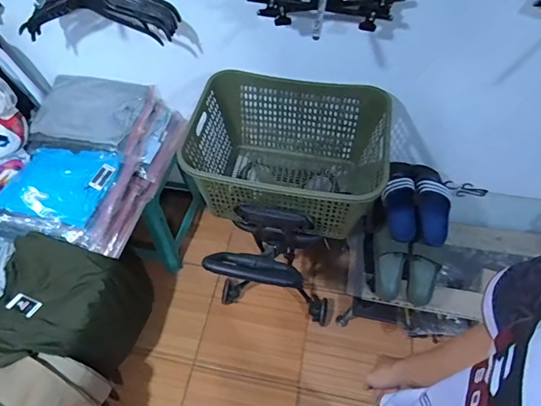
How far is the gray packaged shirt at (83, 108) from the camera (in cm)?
133.5
